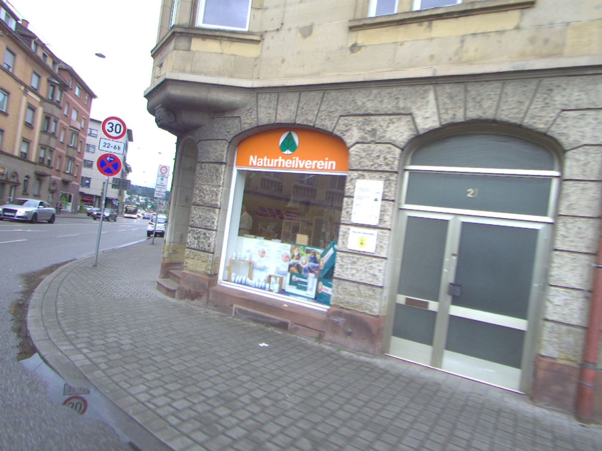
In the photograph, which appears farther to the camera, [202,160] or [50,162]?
[50,162]

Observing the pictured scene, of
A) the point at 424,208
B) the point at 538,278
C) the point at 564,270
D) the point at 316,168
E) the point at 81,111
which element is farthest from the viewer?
the point at 81,111

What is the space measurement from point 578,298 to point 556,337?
47 centimetres

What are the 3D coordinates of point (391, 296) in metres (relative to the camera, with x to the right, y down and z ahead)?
(1.30, 0.98, 5.22)

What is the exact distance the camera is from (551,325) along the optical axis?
13.0 ft

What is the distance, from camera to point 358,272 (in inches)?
204

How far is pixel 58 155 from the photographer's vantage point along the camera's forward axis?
151 feet

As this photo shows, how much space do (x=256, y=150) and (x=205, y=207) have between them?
1.34 m

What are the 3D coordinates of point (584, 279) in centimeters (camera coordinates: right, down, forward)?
(308, 57, 388)

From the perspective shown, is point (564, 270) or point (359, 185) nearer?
point (564, 270)

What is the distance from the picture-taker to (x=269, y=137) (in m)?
6.44

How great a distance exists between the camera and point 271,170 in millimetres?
6418

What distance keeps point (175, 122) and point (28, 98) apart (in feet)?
130

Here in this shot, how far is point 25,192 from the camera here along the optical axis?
1557 inches

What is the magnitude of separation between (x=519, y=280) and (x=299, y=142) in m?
3.76

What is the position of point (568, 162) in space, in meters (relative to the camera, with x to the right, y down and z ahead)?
(3.02, -0.69, 4.07)

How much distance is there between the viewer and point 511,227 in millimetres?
4599

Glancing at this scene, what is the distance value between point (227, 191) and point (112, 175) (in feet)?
16.0

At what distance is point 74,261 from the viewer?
36.7ft

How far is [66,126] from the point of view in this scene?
154ft

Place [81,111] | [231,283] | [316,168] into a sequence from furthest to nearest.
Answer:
[81,111], [231,283], [316,168]

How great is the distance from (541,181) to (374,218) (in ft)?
6.84
